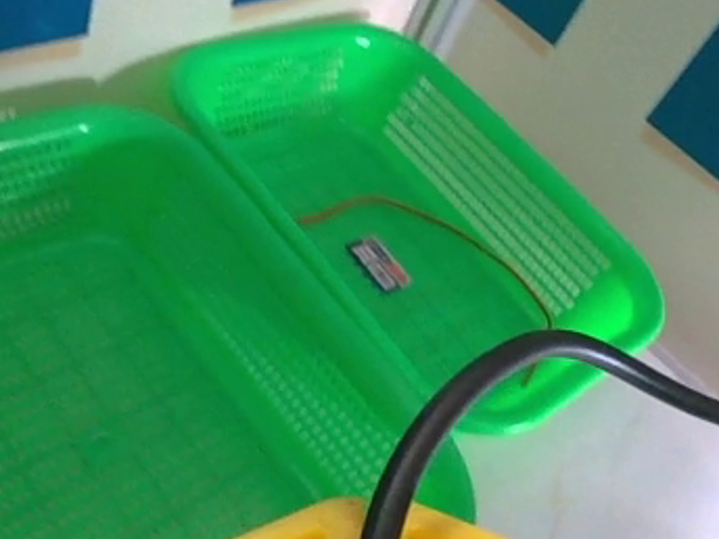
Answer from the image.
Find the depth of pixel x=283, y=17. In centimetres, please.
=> About 68.3 centimetres
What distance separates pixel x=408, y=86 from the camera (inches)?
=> About 29.4 inches
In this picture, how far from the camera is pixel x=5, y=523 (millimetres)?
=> About 449 millimetres
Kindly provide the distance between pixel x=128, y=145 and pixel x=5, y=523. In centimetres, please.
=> About 24.8 centimetres
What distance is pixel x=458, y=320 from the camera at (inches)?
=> About 26.3 inches
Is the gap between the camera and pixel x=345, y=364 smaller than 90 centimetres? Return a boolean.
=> True
